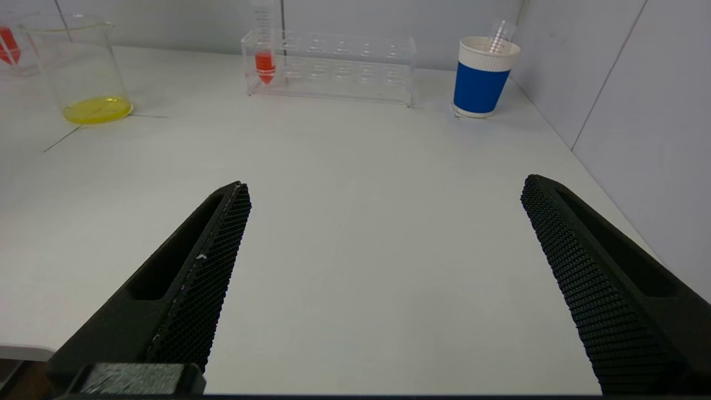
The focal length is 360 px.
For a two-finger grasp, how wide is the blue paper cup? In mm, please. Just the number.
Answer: 62
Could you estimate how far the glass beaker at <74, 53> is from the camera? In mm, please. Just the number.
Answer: 383
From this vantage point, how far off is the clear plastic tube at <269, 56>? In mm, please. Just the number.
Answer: 498
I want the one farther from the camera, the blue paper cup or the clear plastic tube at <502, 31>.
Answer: clear plastic tube
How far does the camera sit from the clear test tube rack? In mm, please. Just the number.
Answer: 624
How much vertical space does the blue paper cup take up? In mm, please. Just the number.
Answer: 90
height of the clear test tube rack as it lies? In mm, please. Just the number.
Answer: 32
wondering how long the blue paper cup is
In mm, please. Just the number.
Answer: 109
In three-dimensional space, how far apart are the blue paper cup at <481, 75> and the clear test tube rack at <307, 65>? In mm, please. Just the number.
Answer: 305
